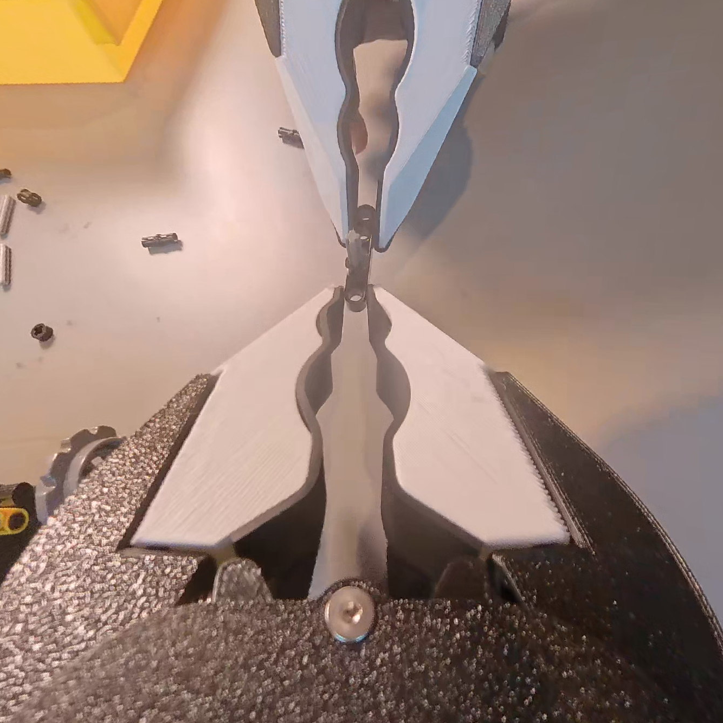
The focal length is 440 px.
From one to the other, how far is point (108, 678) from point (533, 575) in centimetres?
5.2

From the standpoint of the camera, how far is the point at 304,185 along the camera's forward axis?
0.671 feet

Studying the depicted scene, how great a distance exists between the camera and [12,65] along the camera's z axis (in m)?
0.245

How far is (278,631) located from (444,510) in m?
0.029

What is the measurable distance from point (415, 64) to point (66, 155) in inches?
8.22

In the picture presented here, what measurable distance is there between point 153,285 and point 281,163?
0.085 m

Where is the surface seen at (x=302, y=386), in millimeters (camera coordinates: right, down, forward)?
(-13, 5, 94)

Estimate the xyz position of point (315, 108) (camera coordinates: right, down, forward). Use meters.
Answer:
(-0.015, -0.084, 0.139)

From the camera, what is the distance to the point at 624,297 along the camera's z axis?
0.164m

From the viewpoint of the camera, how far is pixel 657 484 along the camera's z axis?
0.143m

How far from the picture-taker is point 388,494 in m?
0.151

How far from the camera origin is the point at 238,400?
90 mm

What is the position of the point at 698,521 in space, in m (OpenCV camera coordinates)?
(0.105, 0.049, 0.138)

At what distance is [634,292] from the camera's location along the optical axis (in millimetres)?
164

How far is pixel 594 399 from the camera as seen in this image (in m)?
0.154

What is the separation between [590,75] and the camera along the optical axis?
0.659ft
